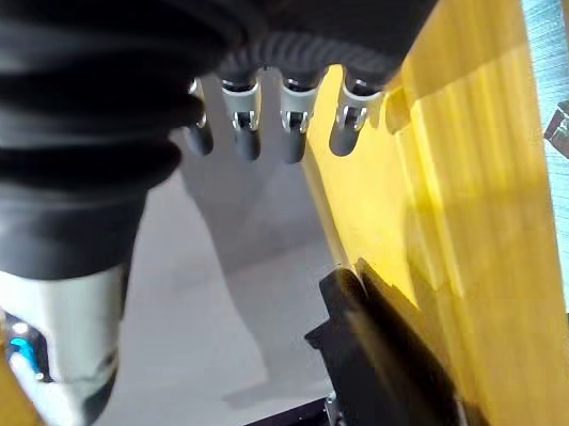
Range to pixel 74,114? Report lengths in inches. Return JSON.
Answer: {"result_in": 2.4}
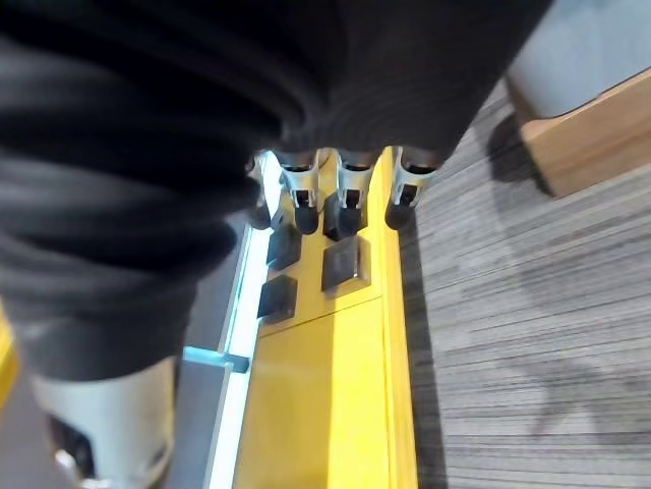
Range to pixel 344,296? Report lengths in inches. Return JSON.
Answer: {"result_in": 25.7}
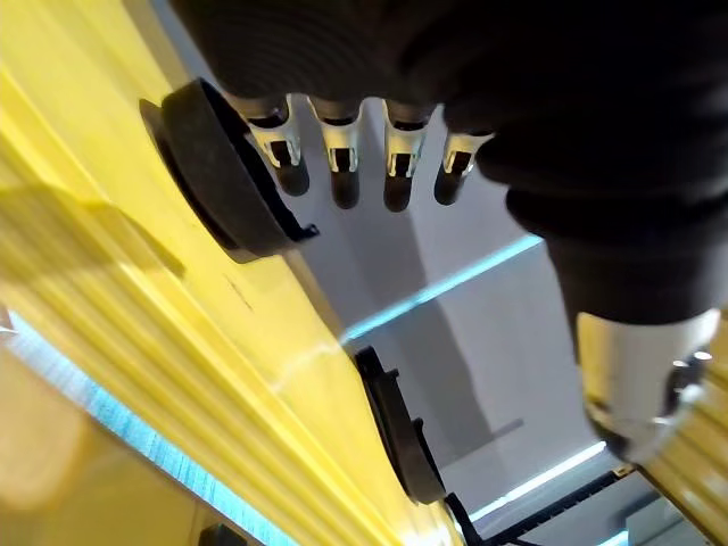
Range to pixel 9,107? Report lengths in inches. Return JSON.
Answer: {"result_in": 5.3}
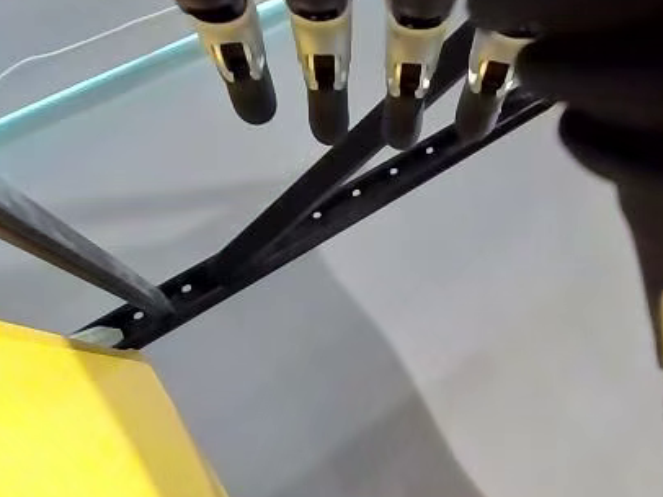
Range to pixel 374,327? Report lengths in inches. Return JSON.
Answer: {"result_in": 31.2}
